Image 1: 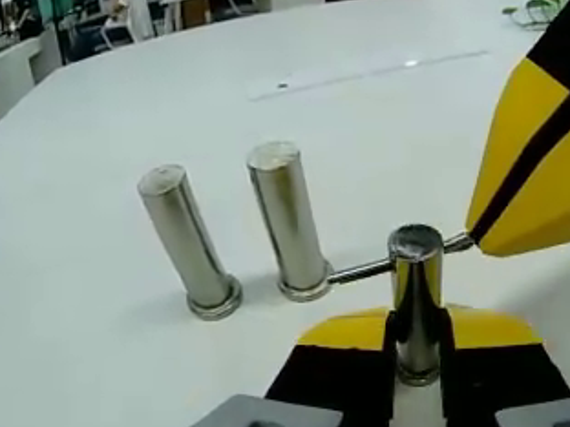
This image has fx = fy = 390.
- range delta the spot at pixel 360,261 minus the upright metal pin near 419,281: 3.4 inches
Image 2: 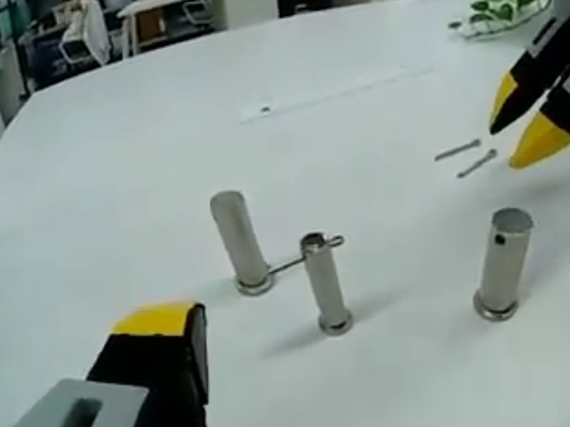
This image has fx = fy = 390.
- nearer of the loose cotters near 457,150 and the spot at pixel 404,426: The spot at pixel 404,426
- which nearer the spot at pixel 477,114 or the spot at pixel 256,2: The spot at pixel 477,114
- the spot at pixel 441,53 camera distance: 21.6 inches
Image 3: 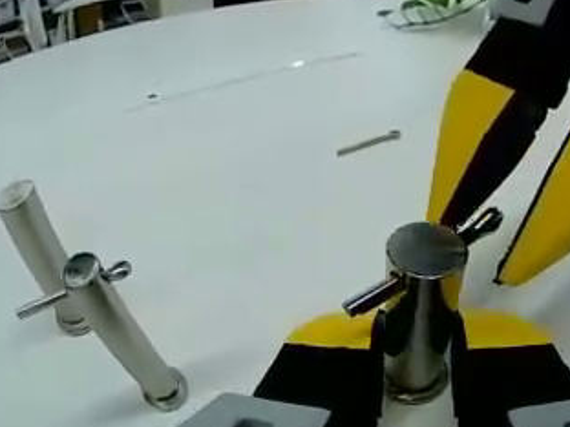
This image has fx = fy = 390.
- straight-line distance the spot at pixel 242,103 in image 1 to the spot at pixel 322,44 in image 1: 8.6 inches
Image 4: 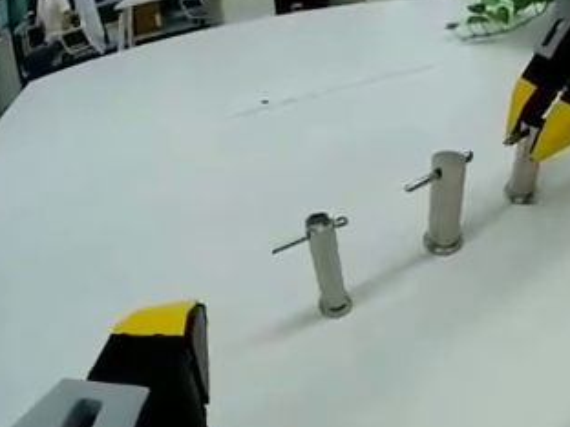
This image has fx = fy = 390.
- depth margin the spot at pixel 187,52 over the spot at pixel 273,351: 21.4 inches
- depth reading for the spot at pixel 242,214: 11.7 inches
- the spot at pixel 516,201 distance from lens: 9.9 inches
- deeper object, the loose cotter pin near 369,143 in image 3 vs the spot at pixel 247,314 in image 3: The loose cotter pin near 369,143 in image 3
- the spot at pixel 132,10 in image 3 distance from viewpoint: 144.4 inches
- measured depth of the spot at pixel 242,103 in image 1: 14.5 inches
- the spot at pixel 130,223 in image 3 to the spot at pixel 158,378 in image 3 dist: 4.6 inches
